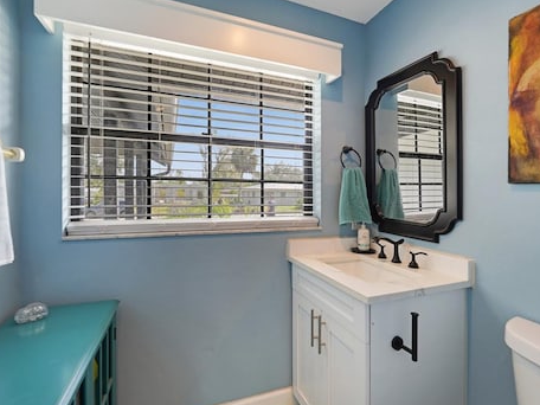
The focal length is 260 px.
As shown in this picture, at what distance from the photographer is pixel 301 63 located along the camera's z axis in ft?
4.78

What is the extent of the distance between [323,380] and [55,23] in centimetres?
203

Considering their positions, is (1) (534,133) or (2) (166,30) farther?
(2) (166,30)

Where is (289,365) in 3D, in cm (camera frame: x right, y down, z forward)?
(12, 97, 158)

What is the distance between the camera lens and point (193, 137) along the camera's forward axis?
1415 mm

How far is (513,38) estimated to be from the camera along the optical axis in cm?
97

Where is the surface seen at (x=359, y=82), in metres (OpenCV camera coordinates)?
(0.60, -0.81, 1.70)

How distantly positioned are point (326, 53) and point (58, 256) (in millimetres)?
1739

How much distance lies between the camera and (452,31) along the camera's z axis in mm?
1193

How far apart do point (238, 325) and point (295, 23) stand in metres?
1.79

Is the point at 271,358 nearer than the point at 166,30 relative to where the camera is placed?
No

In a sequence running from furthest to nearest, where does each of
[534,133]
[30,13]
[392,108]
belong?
[392,108]
[30,13]
[534,133]

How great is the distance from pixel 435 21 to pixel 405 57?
0.20 meters

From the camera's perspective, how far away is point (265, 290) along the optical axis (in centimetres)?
151

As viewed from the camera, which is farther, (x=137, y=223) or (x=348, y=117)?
(x=348, y=117)

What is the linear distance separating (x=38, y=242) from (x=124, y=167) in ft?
1.57

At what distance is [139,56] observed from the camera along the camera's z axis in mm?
1292

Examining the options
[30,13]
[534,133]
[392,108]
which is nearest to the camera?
[534,133]

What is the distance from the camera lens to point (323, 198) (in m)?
1.63

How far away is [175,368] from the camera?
135 centimetres

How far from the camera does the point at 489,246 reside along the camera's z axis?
108cm

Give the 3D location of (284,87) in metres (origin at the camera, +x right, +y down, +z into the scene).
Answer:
(0.09, -0.72, 1.58)

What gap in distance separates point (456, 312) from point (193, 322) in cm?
124
